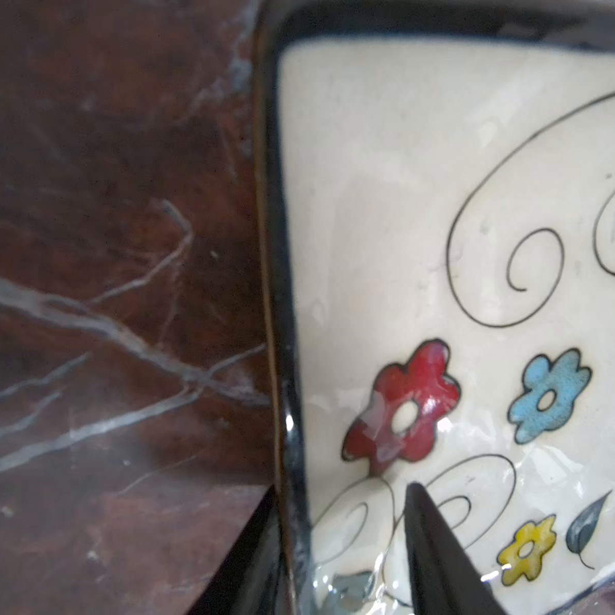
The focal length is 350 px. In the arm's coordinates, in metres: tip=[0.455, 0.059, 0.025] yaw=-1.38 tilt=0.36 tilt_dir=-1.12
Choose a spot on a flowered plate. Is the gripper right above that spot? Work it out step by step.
Flowered plate: at (552, 210)
Going straight down, the gripper lands at: (339, 492)
Offset right in the image: about 0.056 m
Offset up in the image: about 0.071 m
Image right, in the arm's axes = (cos(yaw), sin(yaw)) = (cos(-1.38), sin(-1.38)) = (0.190, -0.982)
Image up, in the arm's axes = (-sin(yaw), cos(yaw)) = (0.982, 0.190)
Move = offset right * image right + offset up * image up = 0.056 * (0.190, -0.982) + 0.071 * (0.982, 0.190) = (0.080, -0.042) m
Goal = tip + move = (0.455, 0.059) + (0.080, -0.042) = (0.535, 0.017) m
Distance to move = sqrt(0.080^2 + (-0.042)^2) = 0.090 m
Lined up (within 0.02 m)? 0.090 >= 0.02, so no
